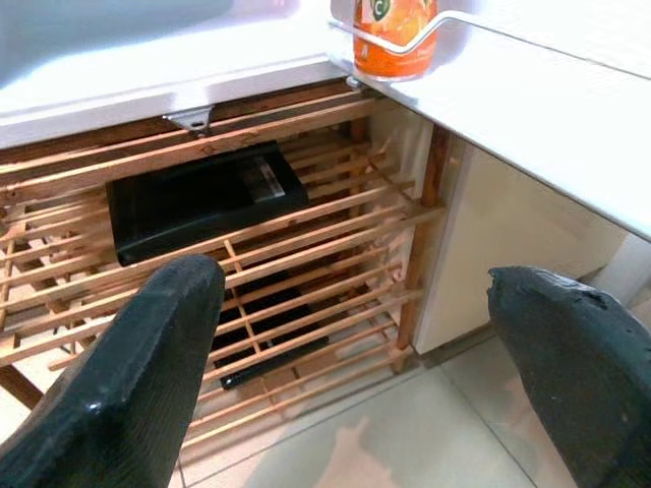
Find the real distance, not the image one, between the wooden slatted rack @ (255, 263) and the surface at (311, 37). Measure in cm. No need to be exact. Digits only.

29

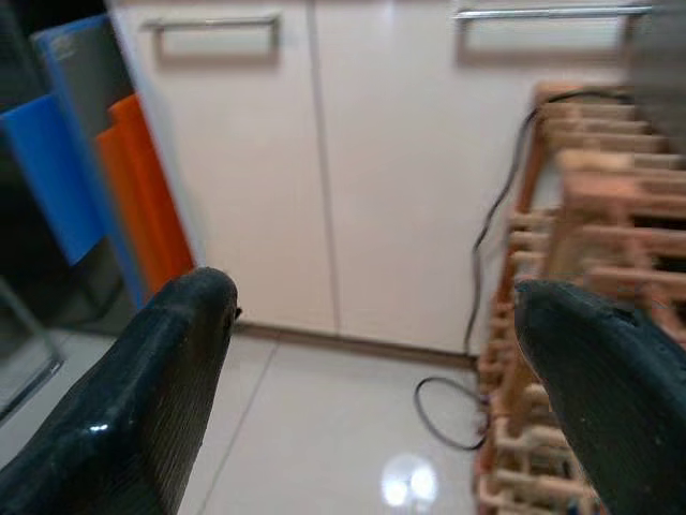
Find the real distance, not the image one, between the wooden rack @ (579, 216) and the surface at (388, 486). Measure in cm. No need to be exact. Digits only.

63

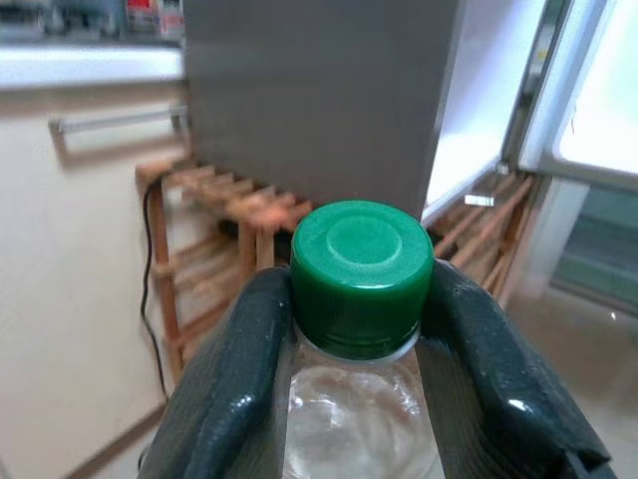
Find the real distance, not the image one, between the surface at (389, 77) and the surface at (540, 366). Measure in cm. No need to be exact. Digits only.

42

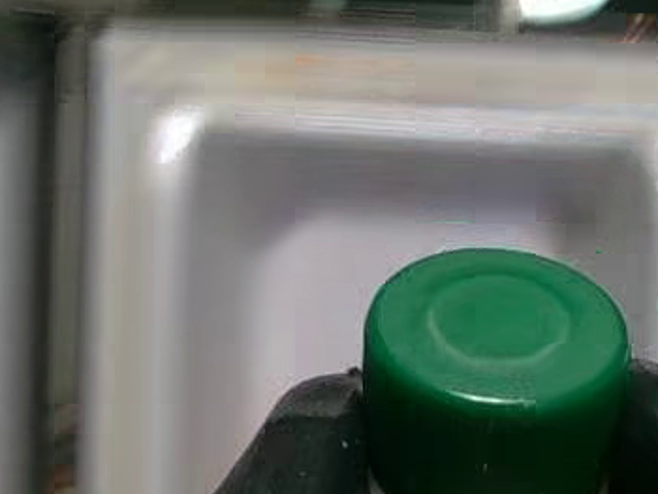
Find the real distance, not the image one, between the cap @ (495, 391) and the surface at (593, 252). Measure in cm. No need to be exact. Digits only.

20

